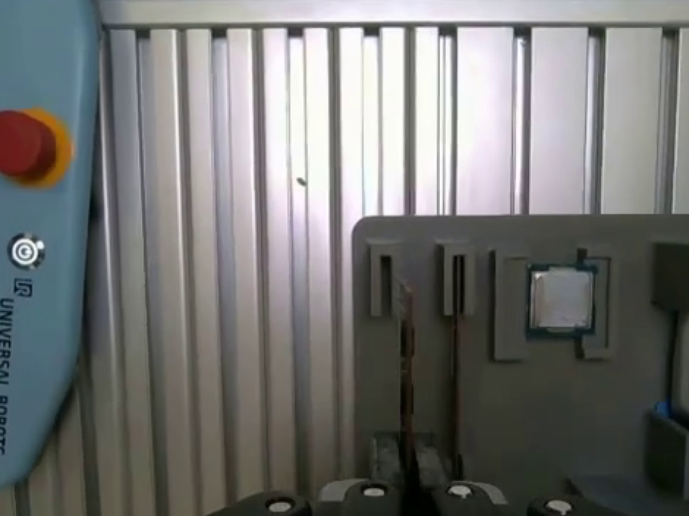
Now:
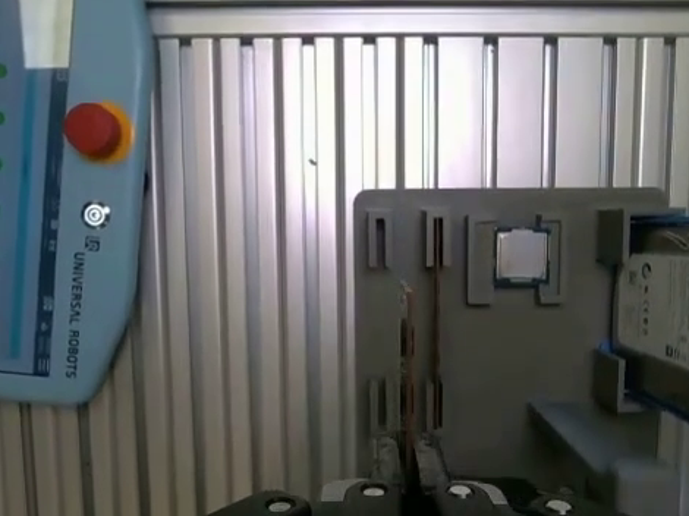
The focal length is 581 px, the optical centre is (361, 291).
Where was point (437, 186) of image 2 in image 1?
[455, 212]
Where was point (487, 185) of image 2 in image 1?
[517, 209]
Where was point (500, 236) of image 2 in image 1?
[535, 276]
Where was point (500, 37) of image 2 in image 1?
[534, 27]
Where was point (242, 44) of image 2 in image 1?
[214, 36]
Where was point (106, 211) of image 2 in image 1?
[39, 247]
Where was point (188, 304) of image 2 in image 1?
[148, 356]
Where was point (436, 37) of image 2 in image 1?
[454, 27]
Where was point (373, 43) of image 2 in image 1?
[376, 34]
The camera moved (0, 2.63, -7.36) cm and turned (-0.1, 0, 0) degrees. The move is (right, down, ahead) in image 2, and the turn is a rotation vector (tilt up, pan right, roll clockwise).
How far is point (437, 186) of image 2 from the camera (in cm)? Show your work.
Same point in image 1: (455, 212)
Lens distortion: small
Without the rotation = (455, 212) rotated by (0.1, 0, 0) degrees = (455, 211)
Disparity in y = 211 - 186 = 25 px
Pixels from centre = 211 - 291 = -80 px
Depth = (focal length * move down - pixels from centre * move ahead) / disparity = (581 * 2.63 - (-80) * (-7.36)) / 25 = (1528.03 - 588.8) / 25 = 939.23 / 25 = 37.6 cm
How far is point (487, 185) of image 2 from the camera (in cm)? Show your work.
Same point in image 1: (517, 209)
Lens distortion: small
Without the rotation = (517, 209) rotated by (0.1, 0, 0) degrees = (517, 208)
Disparity in x = 517 - 487 = 30 px
Pixels from centre = 517 - 361 = 156 px
Depth = (focal length * move right - pixels from centre * move ahead) / disparity = (581 * 0 - 156 * (-7.36)) / 30 = (0 - (-1148.16)) / 30 = 1148.16 / 30 = 38.3 cm
